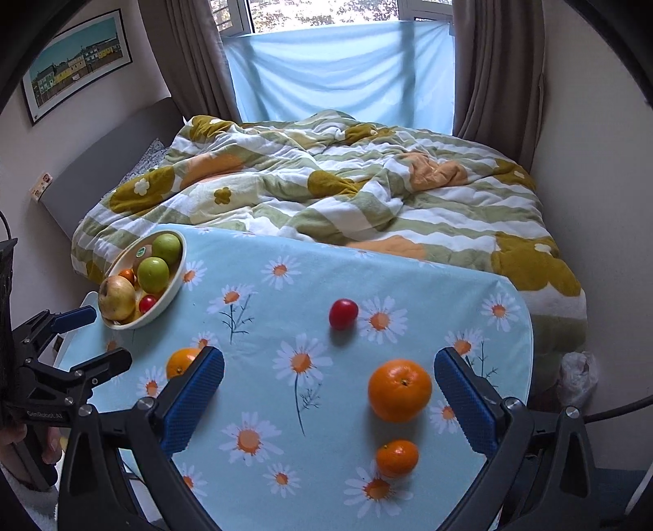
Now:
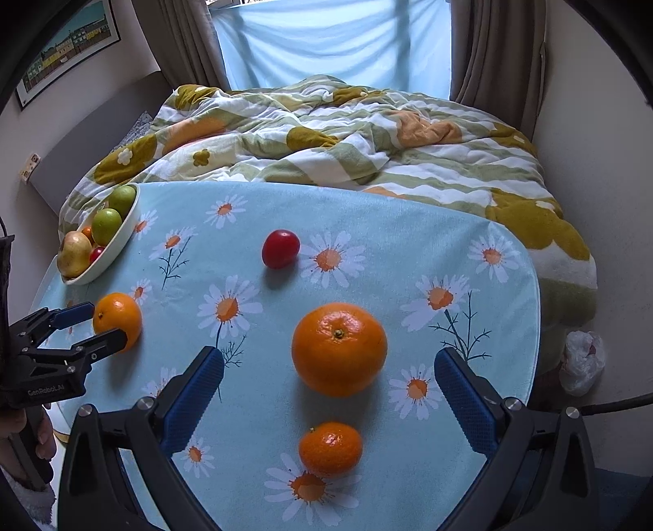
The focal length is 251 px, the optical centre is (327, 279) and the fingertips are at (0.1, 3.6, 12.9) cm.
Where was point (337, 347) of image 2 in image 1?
[405, 391]
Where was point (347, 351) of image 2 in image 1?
[411, 393]
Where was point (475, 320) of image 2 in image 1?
[486, 362]
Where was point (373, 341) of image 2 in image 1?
[426, 385]
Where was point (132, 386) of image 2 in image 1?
[211, 428]
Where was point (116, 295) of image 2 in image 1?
[189, 351]
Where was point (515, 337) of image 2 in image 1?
[514, 372]
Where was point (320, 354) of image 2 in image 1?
[393, 397]
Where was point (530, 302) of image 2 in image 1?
[526, 347]
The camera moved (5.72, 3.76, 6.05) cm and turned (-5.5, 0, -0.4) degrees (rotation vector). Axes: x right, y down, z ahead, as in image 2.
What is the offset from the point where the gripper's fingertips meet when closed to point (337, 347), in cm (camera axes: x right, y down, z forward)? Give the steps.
Same point in image 1: (405, 391)
Lens distortion: too large to triangulate
Estimated depth ~ 13.1 cm
Right of the camera = (x - centre x) * depth / focal length = (337 - 327) * 13.1 / 251 = 0.5 cm
Down from the camera = (y - centre y) * depth / focal length = (347 - 279) * 13.1 / 251 = 3.5 cm
Offset = (right, down, depth) - fingertips = (0.5, 3.5, 13.1) - (0.1, 3.6, 12.9) = (0.4, -0.1, 0.2) cm
Between the fingers? yes
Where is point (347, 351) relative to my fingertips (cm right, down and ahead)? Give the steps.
Same point in image 1: (411, 393)
Lens distortion: too large to triangulate
Estimated depth ~ 13.0 cm
Right of the camera ~ 1.1 cm
Down from the camera ~ 3.9 cm
Offset = (right, down, depth) - fingertips = (1.1, 3.9, 13.0) - (0.1, 3.6, 12.9) = (1.0, 0.3, 0.1) cm
Between the fingers? yes
